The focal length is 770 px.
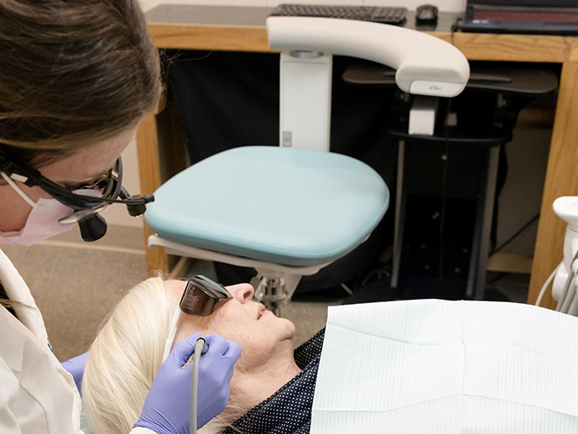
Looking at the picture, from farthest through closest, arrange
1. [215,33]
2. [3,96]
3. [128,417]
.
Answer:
1. [215,33]
2. [128,417]
3. [3,96]

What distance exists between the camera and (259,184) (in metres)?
1.55

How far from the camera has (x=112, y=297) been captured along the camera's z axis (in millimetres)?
2484

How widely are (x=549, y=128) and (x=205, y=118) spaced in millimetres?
983

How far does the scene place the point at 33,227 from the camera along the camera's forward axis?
80 centimetres

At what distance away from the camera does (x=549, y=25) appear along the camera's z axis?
72.5 inches

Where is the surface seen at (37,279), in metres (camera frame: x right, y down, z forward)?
(-0.85, 0.21, 2.56)

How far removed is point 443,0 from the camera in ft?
7.09

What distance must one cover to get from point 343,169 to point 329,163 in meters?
0.04

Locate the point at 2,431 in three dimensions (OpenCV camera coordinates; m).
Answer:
(-0.28, 0.21, 0.74)

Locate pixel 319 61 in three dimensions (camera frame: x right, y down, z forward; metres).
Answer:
(0.06, -0.31, 1.56)

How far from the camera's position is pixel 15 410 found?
78 cm

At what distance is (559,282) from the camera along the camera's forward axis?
4.42ft

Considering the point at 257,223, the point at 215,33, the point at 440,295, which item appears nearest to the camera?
the point at 257,223

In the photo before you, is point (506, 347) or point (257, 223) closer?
point (506, 347)

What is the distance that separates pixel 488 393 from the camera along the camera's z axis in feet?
3.73

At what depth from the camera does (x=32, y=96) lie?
629mm

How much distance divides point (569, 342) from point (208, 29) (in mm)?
1186

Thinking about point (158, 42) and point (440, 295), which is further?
point (440, 295)

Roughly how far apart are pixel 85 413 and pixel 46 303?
1.33 meters

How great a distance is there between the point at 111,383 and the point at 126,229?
1663mm

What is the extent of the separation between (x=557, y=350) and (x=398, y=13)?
1.07 metres

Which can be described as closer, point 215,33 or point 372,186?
point 372,186
